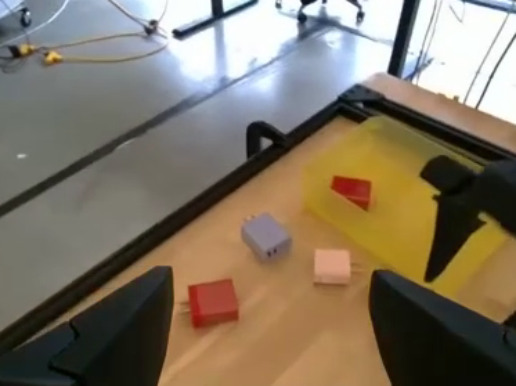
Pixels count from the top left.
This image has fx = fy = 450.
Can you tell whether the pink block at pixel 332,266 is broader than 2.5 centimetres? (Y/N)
Y
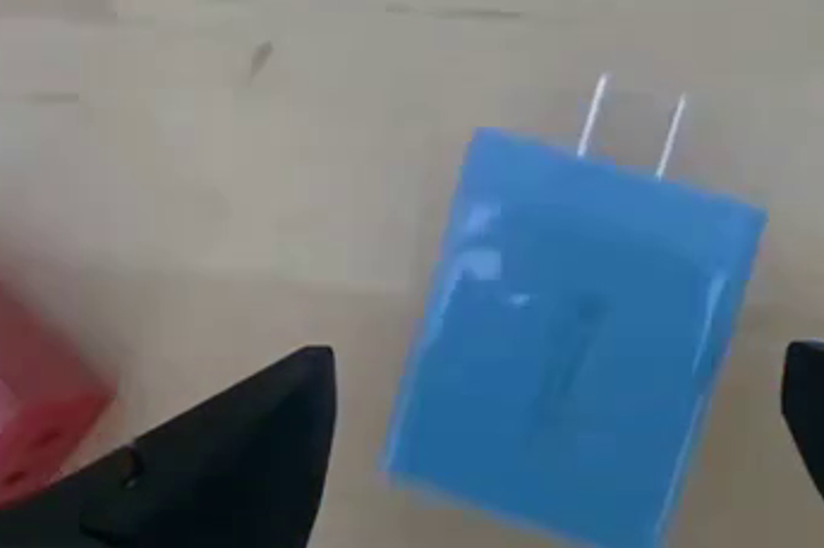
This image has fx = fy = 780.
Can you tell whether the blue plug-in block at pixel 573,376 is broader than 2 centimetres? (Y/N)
Y
